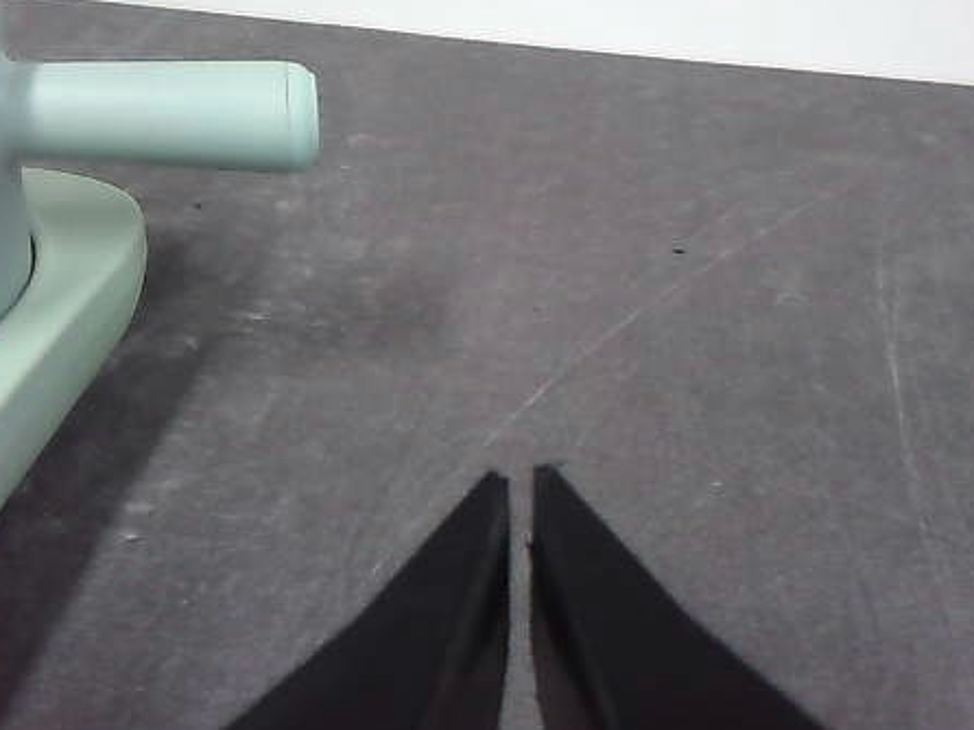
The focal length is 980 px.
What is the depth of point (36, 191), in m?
0.339
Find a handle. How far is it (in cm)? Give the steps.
Location: (180, 112)
Edge pixels: (5, 115), (315, 115)
Size in the image = 315 - 5 = 310 px
Physical size: about 8.0 cm
Depth = focal length * physical size / size in the image = 980 * 8.0 / 310 = 25.3 cm
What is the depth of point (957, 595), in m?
0.298
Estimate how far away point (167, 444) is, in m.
0.322
